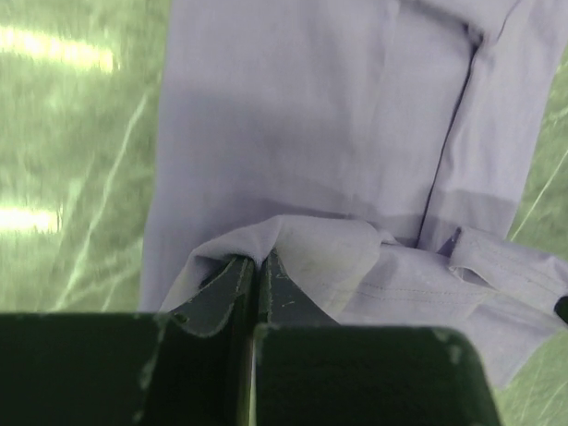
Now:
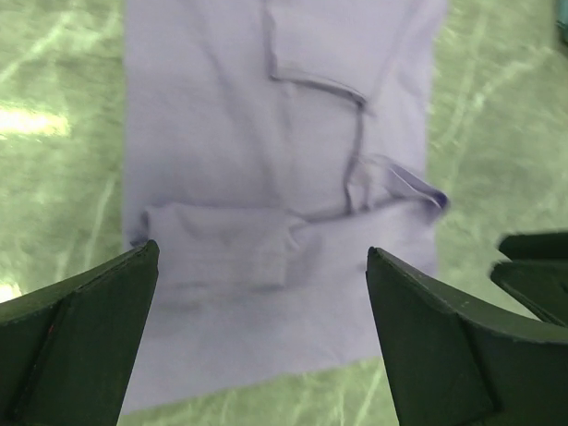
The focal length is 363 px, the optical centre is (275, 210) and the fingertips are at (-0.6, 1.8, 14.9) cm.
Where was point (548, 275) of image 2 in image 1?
out of view
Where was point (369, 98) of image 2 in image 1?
[494, 34]
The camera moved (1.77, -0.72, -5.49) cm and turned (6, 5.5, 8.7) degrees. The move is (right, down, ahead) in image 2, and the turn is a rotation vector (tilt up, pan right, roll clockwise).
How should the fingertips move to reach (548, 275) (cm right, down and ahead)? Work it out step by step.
In image 1: out of view, so can't triangulate
Estimated depth ≈ 20.0 cm
Right of the camera ≈ 15.2 cm
Down from the camera ≈ 3.7 cm
From the fingertips = (right, down, depth) − fingertips = (15.2, 3.7, 20.0) − (-0.6, 1.8, 14.9) = (15.8, 1.9, 5.1) cm
Between the fingers? no
